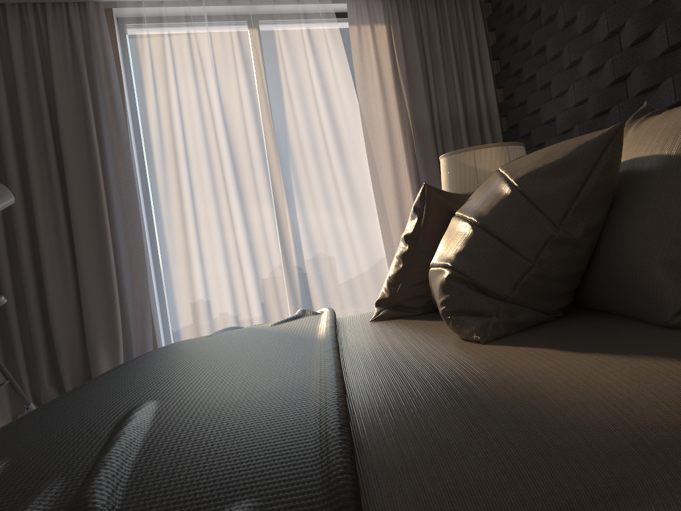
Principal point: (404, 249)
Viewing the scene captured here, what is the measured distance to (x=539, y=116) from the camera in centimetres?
346

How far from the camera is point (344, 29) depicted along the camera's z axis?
2063 centimetres

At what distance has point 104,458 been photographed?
702 mm

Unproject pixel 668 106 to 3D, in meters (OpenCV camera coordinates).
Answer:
(0.98, -0.53, 2.16)

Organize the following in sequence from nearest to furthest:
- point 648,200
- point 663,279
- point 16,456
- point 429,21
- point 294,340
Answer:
point 16,456 → point 663,279 → point 648,200 → point 294,340 → point 429,21

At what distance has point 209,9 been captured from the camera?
367 centimetres

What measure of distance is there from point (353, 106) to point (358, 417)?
3.37 meters

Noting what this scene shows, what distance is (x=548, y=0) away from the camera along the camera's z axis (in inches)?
119

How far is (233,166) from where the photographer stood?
12.2ft

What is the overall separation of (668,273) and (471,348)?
382mm

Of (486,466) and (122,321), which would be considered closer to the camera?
(486,466)

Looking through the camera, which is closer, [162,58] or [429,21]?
[162,58]

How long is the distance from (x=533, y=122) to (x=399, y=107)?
3.07 ft

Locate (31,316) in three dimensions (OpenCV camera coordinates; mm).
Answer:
(-2063, 368, 3232)

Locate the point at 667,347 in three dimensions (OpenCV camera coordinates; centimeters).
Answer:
(41, 15, 91)

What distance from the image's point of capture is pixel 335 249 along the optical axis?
389 centimetres

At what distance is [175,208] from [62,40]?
115 centimetres

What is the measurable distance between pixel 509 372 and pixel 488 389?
0.07 metres

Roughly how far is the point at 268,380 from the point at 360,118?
3.15 metres

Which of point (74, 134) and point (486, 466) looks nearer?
point (486, 466)

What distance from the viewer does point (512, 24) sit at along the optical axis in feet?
11.8

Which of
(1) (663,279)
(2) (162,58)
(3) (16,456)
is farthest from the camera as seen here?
(2) (162,58)

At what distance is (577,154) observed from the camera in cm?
118
